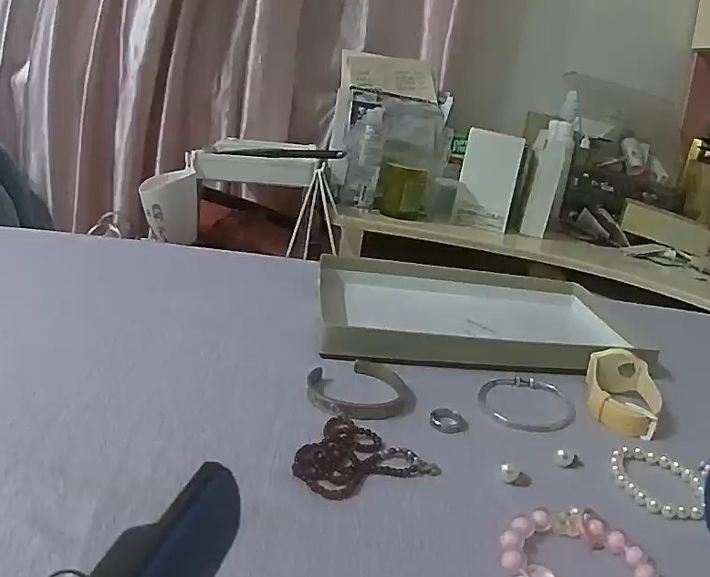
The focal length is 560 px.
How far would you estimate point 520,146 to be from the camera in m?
1.00

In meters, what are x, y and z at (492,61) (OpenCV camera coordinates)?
(0.315, -0.560, 1.267)

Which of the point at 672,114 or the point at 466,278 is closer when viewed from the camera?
the point at 466,278

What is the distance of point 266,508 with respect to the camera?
258mm

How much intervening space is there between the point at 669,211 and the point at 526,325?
86.8 centimetres

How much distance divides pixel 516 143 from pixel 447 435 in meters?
0.80

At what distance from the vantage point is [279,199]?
1.22 metres

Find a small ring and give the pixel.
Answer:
[448,420]

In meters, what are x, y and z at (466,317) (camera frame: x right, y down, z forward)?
(0.110, 0.028, 0.546)

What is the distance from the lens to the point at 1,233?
62.1 centimetres

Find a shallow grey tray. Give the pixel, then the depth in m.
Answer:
(460,347), 0.425 m

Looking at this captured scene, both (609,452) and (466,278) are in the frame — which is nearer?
(609,452)

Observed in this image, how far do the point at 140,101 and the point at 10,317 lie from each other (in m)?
0.86

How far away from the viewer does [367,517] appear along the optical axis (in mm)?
261

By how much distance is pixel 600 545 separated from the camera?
241mm

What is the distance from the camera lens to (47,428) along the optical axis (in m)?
0.29

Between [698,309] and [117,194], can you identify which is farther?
[117,194]

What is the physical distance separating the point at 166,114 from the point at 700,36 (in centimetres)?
138.7

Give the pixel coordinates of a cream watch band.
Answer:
[624, 388]

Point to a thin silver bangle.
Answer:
(526,403)

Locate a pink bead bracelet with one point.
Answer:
(583, 575)

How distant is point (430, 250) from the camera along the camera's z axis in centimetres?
105.4

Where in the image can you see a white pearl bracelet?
[661, 479]
